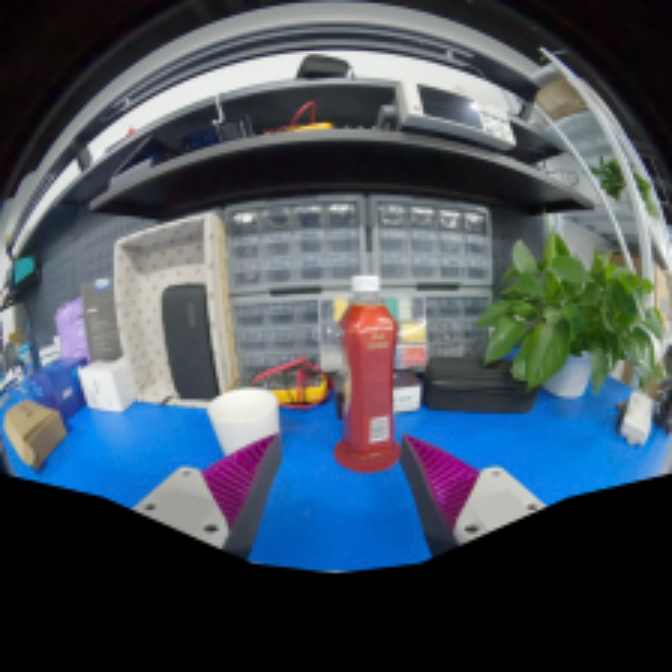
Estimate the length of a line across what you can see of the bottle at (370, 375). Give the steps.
Real size ~ 5.3 cm
Opposite edges: (343, 375), (391, 375)
Size in the image = 391 - 343 = 48 px
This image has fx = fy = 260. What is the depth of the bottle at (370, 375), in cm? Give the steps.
Depth = focal length * real size / size in the image = 260 * 5.3 / 48 = 28.7 cm
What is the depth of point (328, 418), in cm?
42.1
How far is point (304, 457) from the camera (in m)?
0.32
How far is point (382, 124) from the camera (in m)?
0.33
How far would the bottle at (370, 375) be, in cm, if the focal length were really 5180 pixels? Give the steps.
Depth = focal length * real size / size in the image = 5180 * 5.3 / 48 = 572.0 cm
